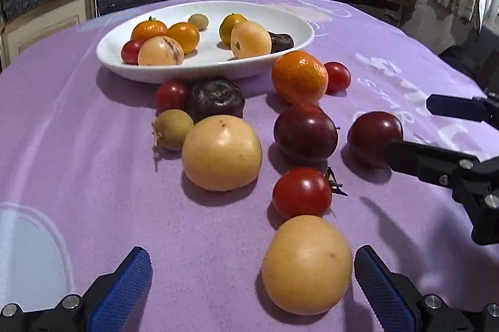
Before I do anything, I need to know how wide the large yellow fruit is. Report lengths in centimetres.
about 4 cm

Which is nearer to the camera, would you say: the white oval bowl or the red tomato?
the red tomato

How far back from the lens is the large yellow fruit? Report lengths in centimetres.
about 13 cm

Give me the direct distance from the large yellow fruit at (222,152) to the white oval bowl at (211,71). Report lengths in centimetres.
about 9 cm

